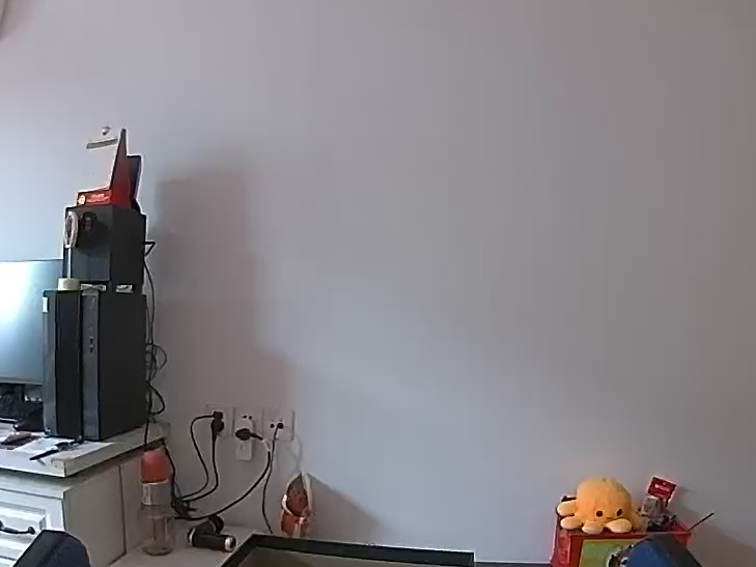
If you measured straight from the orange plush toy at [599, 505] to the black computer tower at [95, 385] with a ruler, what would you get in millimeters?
Around 1218 mm, point to point.

